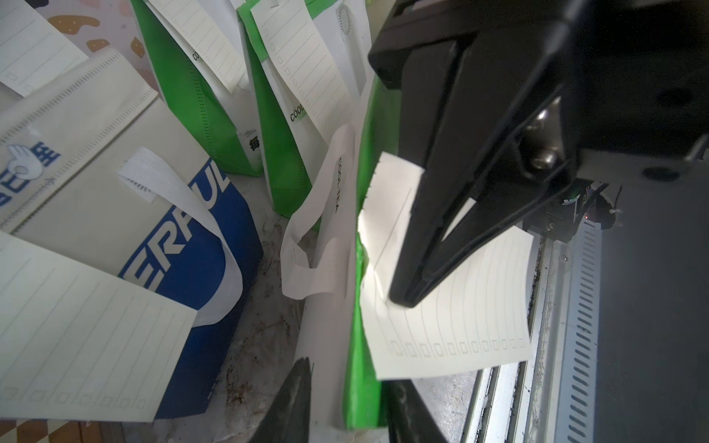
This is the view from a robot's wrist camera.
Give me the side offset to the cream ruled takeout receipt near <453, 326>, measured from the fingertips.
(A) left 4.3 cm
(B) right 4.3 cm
B
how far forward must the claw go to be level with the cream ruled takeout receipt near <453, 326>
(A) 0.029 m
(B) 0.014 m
B
